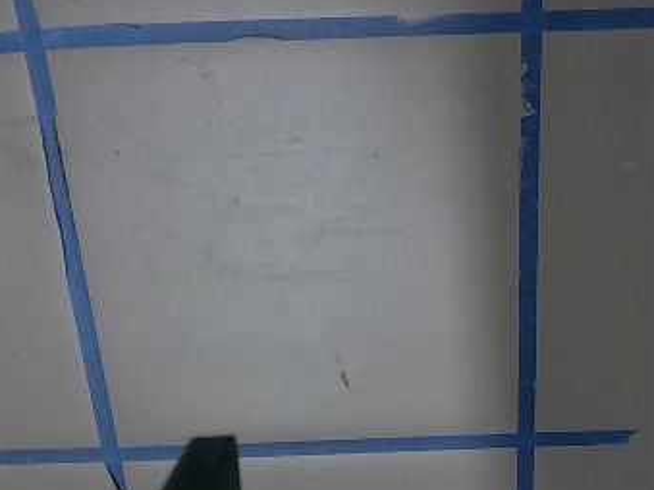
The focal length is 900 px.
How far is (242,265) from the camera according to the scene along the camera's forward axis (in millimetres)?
487

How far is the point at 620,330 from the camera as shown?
1.579 ft

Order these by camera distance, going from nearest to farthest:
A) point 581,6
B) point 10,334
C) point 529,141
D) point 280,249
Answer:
point 581,6
point 529,141
point 280,249
point 10,334

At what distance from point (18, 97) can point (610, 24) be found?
292 millimetres

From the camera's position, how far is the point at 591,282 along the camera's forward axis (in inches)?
18.59

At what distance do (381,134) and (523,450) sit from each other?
205mm

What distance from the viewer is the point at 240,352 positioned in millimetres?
508

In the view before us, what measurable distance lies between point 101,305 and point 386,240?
15.8 cm

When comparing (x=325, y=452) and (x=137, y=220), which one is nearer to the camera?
(x=137, y=220)

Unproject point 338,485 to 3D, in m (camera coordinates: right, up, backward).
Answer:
(0.007, -0.141, -0.536)

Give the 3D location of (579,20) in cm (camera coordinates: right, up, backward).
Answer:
(12.1, 10.8, -42.2)

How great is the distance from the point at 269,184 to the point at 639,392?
0.237 meters

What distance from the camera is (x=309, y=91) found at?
44.9cm

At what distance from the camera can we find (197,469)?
0.132 metres

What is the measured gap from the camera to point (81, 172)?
0.477 metres

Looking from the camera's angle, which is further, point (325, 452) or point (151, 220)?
point (325, 452)

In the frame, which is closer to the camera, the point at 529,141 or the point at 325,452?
the point at 529,141

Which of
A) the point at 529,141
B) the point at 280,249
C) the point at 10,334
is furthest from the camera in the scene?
the point at 10,334

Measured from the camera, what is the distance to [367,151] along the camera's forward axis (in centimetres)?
45.7

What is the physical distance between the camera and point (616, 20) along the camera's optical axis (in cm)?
42.0

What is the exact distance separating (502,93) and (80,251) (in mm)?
235

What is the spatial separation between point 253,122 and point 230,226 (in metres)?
0.058

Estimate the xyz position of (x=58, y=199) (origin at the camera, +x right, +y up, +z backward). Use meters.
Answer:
(-0.136, 0.023, -0.484)
